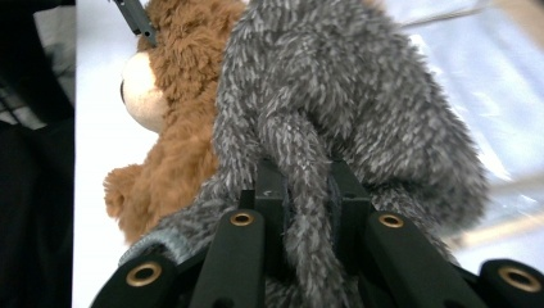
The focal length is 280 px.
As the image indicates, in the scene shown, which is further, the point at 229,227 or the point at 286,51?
the point at 286,51

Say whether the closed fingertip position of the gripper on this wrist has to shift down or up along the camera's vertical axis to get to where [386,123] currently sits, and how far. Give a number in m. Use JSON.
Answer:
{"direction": "up", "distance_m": 0.019}

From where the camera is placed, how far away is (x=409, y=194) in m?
0.098

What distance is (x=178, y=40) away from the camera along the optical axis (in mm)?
192

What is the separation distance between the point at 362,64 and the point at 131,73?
171 mm

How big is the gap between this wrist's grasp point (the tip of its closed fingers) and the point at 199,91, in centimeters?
11.0

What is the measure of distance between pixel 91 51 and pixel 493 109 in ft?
1.421

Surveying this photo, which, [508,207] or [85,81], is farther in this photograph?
[85,81]

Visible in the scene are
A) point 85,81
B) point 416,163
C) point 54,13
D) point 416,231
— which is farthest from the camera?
point 54,13

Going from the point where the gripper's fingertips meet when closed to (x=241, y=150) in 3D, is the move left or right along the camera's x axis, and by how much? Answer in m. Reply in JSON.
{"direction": "left", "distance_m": 0.020}

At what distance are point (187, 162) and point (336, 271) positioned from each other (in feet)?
0.383

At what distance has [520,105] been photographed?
27.0 cm

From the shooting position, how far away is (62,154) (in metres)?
0.342

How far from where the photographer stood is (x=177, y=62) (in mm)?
193

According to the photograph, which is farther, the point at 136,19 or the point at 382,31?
the point at 136,19

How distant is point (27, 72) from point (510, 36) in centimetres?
64.9

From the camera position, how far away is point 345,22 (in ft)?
0.318

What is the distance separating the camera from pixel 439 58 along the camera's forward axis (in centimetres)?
30.1

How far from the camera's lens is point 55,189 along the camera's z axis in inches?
12.20

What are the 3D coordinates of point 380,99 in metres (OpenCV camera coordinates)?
(0.038, -0.019, 0.096)

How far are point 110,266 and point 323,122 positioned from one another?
20.8 centimetres

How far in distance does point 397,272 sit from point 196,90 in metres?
0.168

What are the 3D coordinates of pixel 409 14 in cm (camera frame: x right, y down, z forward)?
(16.9, -17.0, 33.6)

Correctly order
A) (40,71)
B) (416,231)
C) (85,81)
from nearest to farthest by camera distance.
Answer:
(416,231)
(85,81)
(40,71)

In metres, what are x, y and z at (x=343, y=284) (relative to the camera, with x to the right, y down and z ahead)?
(0.020, 0.035, 0.075)

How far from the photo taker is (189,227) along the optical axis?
89 mm

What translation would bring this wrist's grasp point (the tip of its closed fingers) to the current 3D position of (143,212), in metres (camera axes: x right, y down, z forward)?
(-0.088, 0.027, 0.059)
